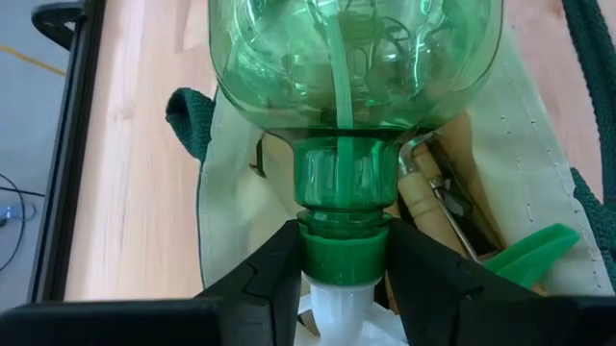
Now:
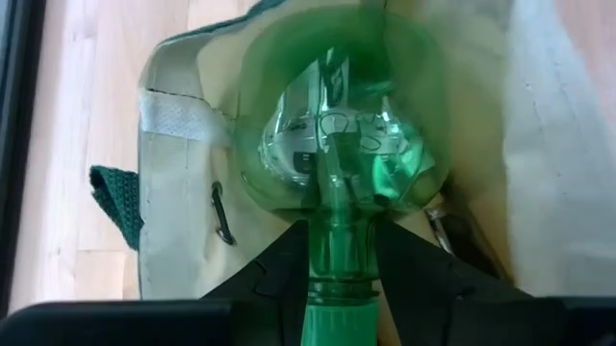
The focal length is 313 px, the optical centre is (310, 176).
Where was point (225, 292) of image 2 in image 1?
on the gripper
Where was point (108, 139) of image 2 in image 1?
[167, 233]
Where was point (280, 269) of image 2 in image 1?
on the gripper
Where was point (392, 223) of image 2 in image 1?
on the gripper
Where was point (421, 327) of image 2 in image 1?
on the gripper
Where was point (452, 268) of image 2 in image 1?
on the gripper
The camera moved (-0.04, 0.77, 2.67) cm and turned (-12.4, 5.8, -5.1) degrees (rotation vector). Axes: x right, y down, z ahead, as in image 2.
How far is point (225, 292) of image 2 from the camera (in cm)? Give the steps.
In image 1: it moves with the camera, so can't triangulate
Estimated depth ≈ 6.0 cm
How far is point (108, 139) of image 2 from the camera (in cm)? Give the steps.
In image 1: (167, 233)
Lens distortion: small
Without the rotation = (167, 233) rotated by (12.4, -5.8, 5.1) degrees = (127, 151)
Disparity in x = 127 - 108 = 19 px
Pixels from centre = 127 - 310 = -183 px
Depth = (focal length · move right - pixels from centre · move ahead) / disparity = (313 · (-0.04) - (-183) · 2.67) / 19 = (-12.52 - (-488.61)) / 19 = 476.09 / 19 = 25.1 cm
